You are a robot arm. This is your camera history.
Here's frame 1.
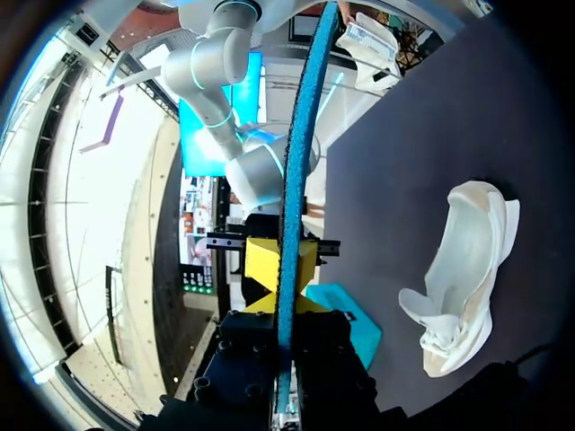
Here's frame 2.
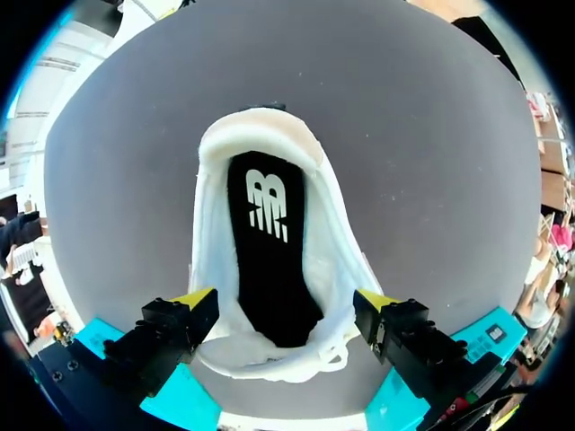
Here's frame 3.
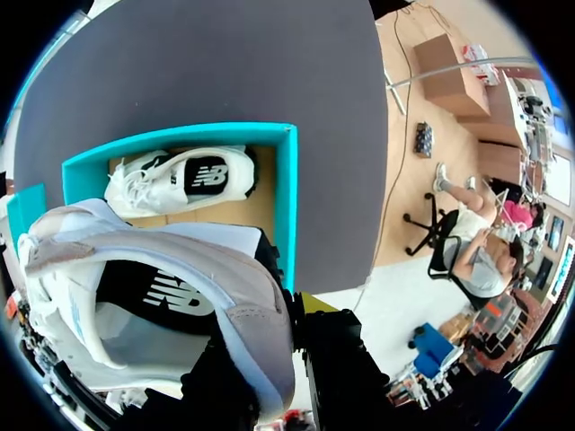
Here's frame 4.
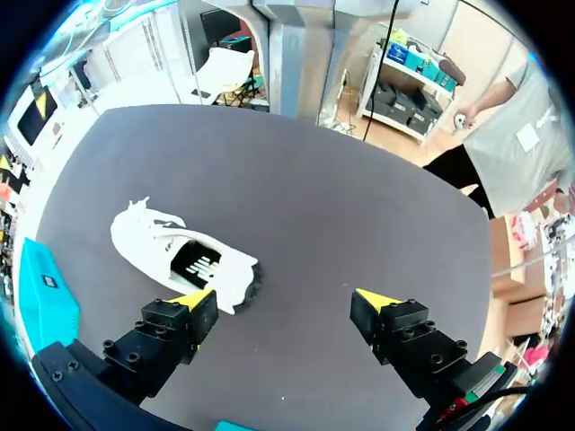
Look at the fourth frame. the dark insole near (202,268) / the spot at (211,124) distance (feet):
1.2
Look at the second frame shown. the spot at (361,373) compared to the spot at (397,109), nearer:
spot at (397,109)
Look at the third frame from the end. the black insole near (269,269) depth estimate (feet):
0.5
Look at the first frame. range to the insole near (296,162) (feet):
0.2
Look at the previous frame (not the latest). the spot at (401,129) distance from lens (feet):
3.6
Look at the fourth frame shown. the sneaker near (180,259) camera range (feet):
0.8
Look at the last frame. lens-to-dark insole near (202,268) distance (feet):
0.8
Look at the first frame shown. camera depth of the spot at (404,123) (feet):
1.1
